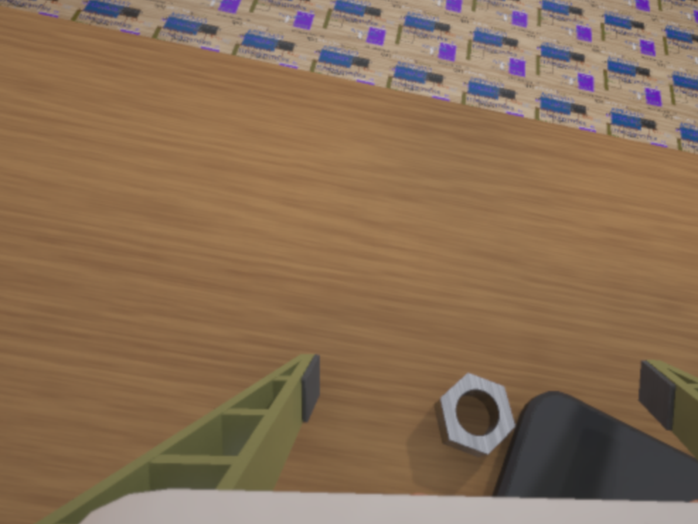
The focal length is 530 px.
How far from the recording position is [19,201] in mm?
178

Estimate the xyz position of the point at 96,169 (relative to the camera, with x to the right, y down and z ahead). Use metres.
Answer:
(-0.083, -0.031, 0.185)

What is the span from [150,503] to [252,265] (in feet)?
0.376

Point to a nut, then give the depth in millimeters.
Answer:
(494, 411), 151 millimeters

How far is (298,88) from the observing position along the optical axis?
0.205 metres

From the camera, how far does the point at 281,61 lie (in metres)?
1.221

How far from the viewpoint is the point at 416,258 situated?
0.582ft

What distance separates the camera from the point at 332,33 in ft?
4.167

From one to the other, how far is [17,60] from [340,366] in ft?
0.532

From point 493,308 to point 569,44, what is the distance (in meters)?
1.392

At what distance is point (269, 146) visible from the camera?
0.633ft

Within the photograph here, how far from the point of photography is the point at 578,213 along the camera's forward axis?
0.619 ft

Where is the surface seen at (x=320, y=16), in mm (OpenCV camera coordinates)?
(-66, -607, 1292)

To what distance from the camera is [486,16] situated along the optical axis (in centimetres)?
133.6
